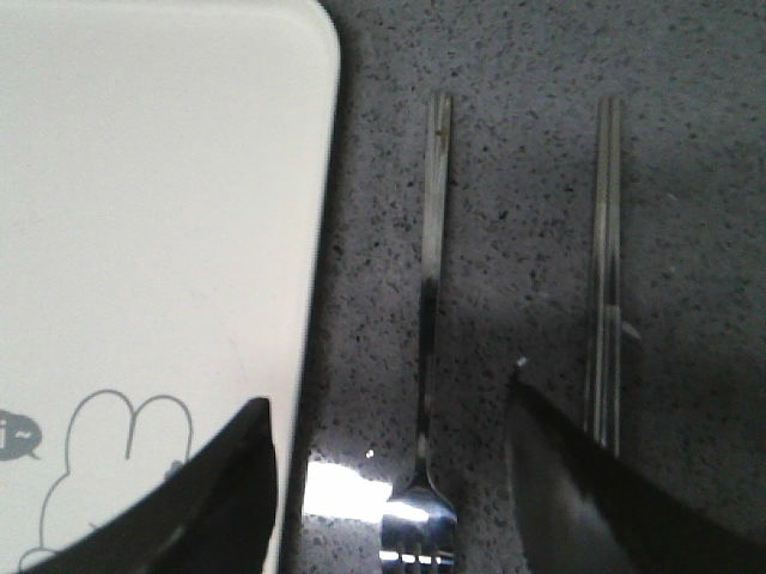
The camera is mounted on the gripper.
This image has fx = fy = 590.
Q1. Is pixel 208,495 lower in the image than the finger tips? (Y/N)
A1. Y

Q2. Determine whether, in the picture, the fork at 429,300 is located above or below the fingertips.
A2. above

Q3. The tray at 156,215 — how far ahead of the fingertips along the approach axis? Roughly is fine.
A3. 5 inches

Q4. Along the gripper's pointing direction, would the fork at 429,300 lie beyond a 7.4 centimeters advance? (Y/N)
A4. Y

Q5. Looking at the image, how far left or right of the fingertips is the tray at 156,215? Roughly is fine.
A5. left 4 inches

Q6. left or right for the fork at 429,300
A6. right

